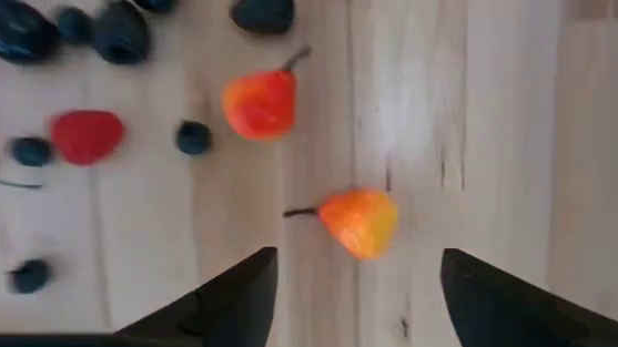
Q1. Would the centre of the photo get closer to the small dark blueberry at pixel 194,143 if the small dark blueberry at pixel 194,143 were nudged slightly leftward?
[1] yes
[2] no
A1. [2]

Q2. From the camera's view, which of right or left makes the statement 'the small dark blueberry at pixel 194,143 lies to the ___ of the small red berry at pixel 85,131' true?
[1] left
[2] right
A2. [2]

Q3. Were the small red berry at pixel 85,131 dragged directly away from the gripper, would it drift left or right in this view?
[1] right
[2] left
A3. [2]

